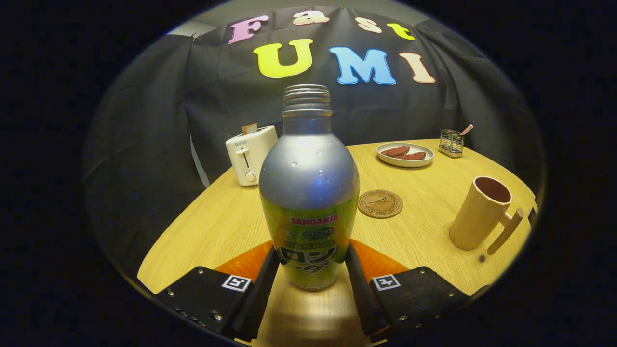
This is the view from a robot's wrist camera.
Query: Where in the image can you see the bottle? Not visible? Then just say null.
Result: column 308, row 193
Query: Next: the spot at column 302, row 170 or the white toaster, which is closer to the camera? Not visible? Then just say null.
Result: spot at column 302, row 170
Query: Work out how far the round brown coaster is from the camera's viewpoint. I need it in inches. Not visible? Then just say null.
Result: 11.2
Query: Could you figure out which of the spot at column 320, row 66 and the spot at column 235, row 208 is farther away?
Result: spot at column 320, row 66
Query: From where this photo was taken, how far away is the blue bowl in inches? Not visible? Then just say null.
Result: null
